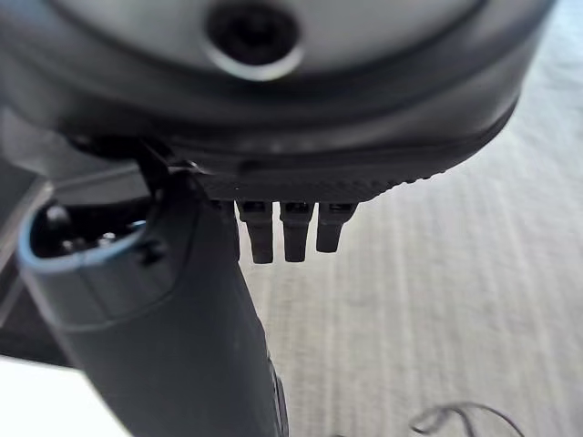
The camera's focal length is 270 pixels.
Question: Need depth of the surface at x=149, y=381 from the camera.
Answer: 0.058 metres.

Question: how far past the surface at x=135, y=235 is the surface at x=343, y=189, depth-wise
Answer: 0.033 metres.

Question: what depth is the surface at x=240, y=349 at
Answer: 0.074 metres.

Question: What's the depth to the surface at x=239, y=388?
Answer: 0.076 metres.

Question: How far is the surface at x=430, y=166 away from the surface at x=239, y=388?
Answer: 0.076 metres.

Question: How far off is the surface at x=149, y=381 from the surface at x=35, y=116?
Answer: 0.055 metres.

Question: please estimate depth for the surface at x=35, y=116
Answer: 0.047 metres.

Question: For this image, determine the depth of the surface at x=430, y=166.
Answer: 0.062 metres.

